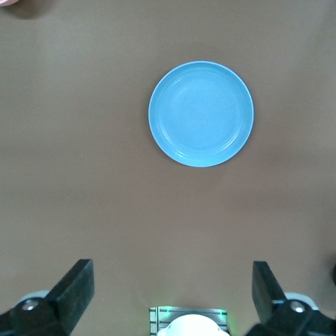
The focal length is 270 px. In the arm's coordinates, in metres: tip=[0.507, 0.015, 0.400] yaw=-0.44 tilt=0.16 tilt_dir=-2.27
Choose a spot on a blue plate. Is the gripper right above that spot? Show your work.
Blue plate: at (200, 114)
Going straight down, the gripper lands at: (193, 145)
Error right in the image ≈ 0.014 m
Error up in the image ≈ 0.062 m
Image right, in the arm's axes = (cos(yaw), sin(yaw)) = (cos(-0.44), sin(-0.44)) = (0.905, -0.426)
Image up, in the arm's axes = (-sin(yaw), cos(yaw)) = (0.426, 0.905)
Move = error right × image right + error up × image up = 0.014 × (0.905, -0.426) + 0.062 × (0.426, 0.905) = (0.039, 0.050) m
Target = tip + move = (0.507, 0.015) + (0.039, 0.050) = (0.546, 0.065) m
Distance to move = √(0.039² + 0.050²) = 0.063 m
Lined up (within 0.02 m)? 0.063 ≥ 0.02, so no
